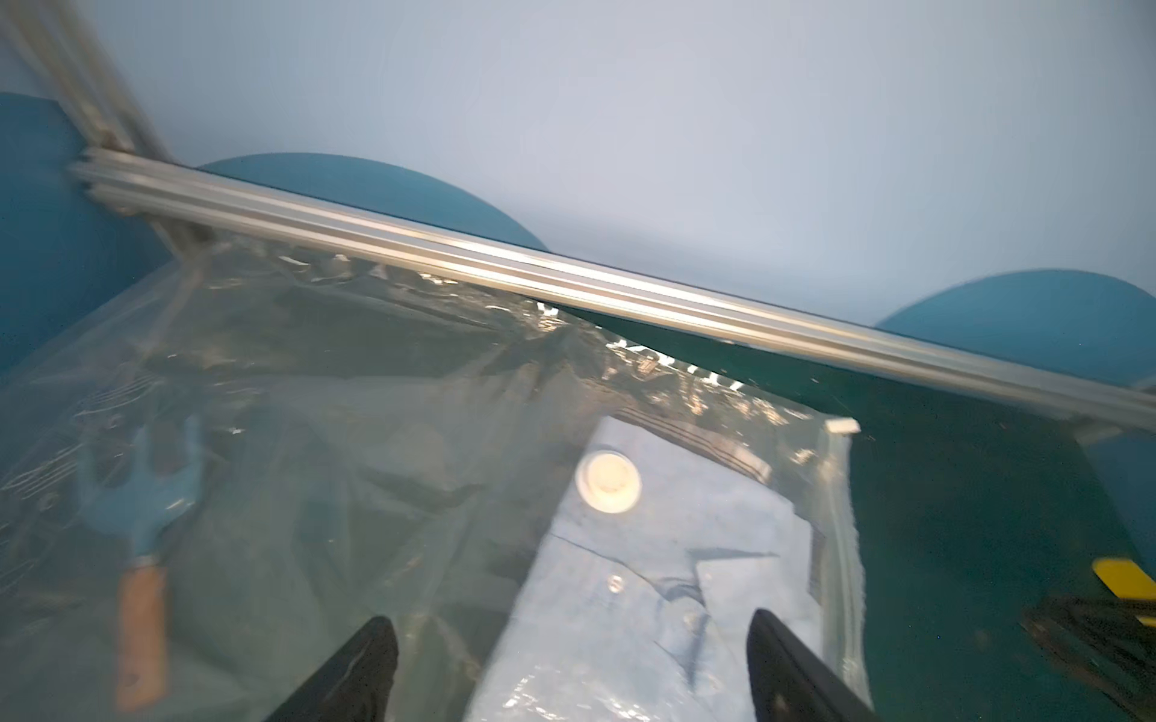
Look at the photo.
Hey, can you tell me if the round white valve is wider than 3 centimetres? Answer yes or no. yes
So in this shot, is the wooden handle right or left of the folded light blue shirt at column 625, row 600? left
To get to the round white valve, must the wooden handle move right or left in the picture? right
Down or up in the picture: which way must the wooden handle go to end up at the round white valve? up
